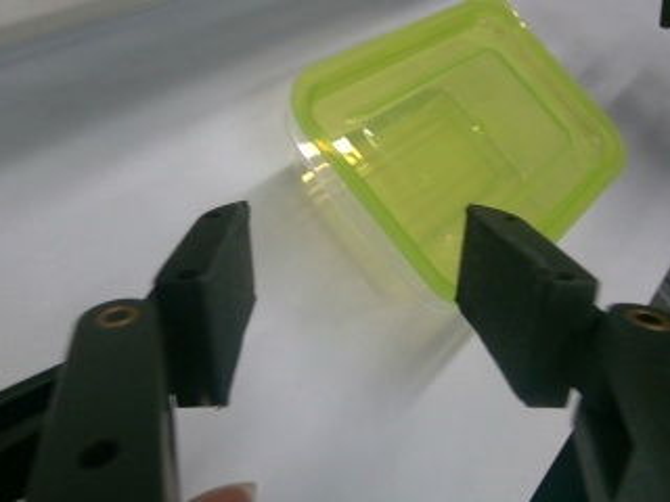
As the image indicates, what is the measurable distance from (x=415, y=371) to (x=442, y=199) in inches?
3.52

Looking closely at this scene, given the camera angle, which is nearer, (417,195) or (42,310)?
(42,310)

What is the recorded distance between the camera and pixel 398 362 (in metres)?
0.19

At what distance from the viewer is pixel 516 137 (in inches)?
10.32

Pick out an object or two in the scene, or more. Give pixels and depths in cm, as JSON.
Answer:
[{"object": "green container", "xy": [453, 130], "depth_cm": 25.4}]

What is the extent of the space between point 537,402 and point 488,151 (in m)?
0.20

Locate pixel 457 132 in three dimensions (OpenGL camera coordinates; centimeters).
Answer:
(6.8, 6.6, -25.5)

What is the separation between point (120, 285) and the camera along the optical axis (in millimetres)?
164

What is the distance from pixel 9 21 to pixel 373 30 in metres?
0.18

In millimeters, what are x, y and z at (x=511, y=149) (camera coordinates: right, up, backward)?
(102, 58, -262)

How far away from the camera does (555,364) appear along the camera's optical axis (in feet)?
0.28

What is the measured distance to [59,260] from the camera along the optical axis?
0.16 metres

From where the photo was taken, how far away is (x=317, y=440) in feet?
0.55

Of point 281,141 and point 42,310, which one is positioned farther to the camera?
point 281,141

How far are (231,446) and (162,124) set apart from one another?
0.13 m

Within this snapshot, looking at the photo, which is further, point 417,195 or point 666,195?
point 666,195

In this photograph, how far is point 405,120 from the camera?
0.800 feet

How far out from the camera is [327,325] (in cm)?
18.8
